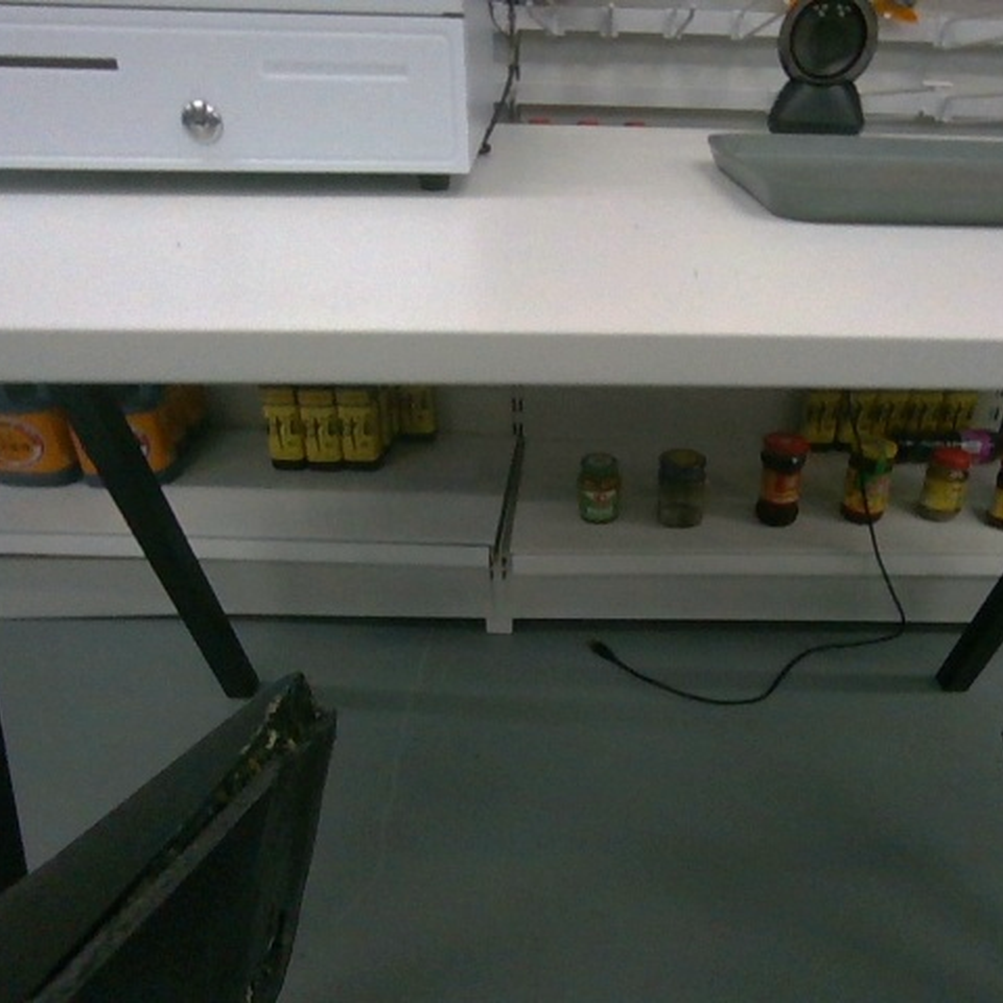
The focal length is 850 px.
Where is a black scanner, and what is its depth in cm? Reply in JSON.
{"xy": [824, 55], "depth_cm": 81.1}
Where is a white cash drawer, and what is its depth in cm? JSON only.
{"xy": [193, 95], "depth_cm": 45.9}
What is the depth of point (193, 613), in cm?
100.8
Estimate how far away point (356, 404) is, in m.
1.32
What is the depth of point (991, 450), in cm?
146.9
